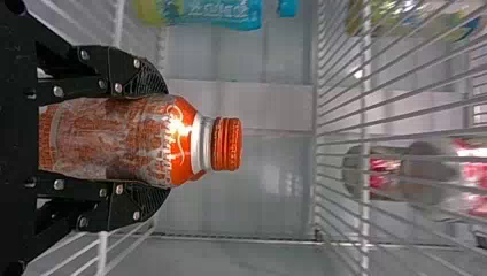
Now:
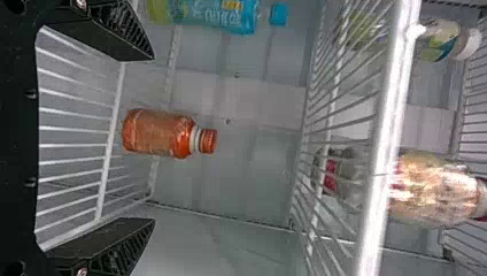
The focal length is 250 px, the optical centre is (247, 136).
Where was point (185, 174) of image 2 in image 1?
[190, 195]
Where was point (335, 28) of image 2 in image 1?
[349, 16]
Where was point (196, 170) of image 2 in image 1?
[203, 190]
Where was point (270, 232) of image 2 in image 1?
[299, 248]
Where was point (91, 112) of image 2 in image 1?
hidden
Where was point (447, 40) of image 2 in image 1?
[472, 17]
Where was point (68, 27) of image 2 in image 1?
moved
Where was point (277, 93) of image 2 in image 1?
[282, 94]
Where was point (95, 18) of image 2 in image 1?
moved
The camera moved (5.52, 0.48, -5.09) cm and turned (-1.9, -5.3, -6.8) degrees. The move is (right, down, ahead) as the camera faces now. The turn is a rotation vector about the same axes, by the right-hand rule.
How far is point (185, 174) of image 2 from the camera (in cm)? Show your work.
Same point in image 1: (190, 195)
Lens distortion: small
With the camera's turn undone = (190, 195) rotated by (1.9, 5.3, 6.8) degrees = (208, 180)
Disparity in x = 208 − 185 = 23 px
Pixels from centre = 208 − 247 = -39 px
Depth = (focal length × move right − pixels from centre × move ahead) ÷ disparity = (250 × 5.52 − (-39) × (-5.09)) ÷ 23 = (1380 − 198.51) ÷ 23 = 1181.49 ÷ 23 = 51.4 cm
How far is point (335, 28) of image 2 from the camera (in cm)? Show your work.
Same point in image 1: (349, 16)
Lens distortion: small
With the camera's turn undone = (349, 16) rotated by (1.9, 5.3, 6.8) degrees = (394, 15)
Disparity in x = 394 − 335 = 59 px
Pixels from centre = 394 − 247 = 147 px
Depth = (focal length × move right − pixels from centre × move ahead) ÷ disparity = (250 × 5.52 − 147 × (-5.09)) ÷ 59 = (1380 − (-748.23)) ÷ 59 = 2128.23 ÷ 59 = 36.1 cm
